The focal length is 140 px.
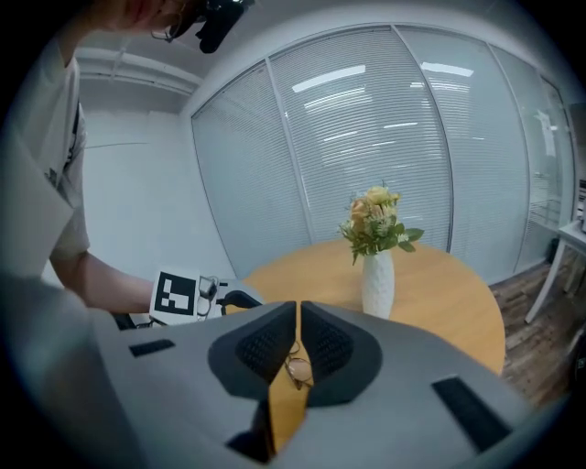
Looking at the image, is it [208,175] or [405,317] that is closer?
[405,317]

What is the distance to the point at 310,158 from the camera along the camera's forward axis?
0.90 m

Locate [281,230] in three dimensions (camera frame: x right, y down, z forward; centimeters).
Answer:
(-13.0, -2.6, 117.4)

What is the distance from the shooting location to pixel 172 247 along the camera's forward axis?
114.5 cm

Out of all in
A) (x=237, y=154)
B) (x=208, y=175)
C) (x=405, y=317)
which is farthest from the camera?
(x=208, y=175)

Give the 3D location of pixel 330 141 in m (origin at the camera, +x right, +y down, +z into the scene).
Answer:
(0.222, -0.614, 0.811)

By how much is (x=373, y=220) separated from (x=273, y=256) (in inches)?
46.26

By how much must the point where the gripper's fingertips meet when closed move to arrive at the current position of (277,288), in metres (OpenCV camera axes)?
(-0.073, 0.178, 0.451)

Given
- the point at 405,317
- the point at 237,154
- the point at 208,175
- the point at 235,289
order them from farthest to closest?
the point at 208,175
the point at 237,154
the point at 405,317
the point at 235,289

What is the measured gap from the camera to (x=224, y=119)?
98.7cm

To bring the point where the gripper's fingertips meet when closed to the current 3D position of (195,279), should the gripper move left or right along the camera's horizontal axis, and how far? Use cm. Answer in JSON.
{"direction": "left", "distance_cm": 14.1}

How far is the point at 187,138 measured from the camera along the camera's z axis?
1.17 m

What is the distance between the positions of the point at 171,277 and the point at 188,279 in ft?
0.08

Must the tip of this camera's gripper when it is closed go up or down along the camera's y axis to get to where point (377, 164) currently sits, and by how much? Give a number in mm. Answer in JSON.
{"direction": "up", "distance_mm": 494}

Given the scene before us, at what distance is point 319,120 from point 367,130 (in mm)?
329

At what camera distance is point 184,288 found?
0.15m

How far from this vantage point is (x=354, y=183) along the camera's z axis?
851 mm

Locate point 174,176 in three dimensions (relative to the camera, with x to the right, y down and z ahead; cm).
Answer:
(-135.4, -63.3, 116.9)

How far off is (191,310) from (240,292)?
93 mm

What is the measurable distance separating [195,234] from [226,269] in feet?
1.83

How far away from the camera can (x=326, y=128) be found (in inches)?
30.99

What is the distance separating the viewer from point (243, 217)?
126.7cm

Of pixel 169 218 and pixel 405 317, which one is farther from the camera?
pixel 169 218

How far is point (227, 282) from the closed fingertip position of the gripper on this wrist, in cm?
17.5

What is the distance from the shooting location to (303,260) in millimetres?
754

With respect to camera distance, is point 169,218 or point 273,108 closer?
point 273,108

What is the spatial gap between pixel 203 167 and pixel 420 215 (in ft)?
6.51
